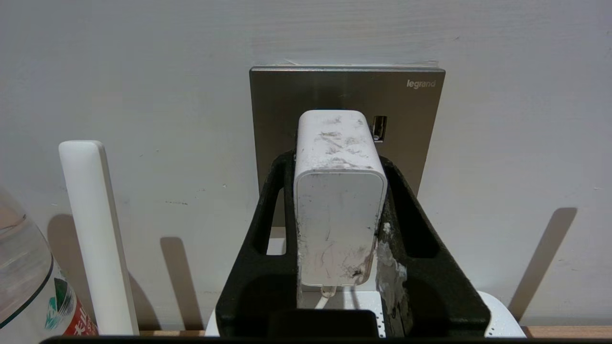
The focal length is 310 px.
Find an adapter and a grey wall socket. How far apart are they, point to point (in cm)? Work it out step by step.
Adapter: at (340, 200), depth ≈ 9.9 cm
Grey wall socket: at (415, 109), depth ≈ 14.8 cm
Gap in the image plane ≈ 5.7 cm
Depth gap = 14.8 − 9.9 = 4.9 cm
Total distance = √(gap in the image plane² + depth gap²) = √(5.7² + 4.9²) = 7.5 cm
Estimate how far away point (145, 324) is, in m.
0.233
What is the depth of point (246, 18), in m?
0.138
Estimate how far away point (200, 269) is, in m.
0.207
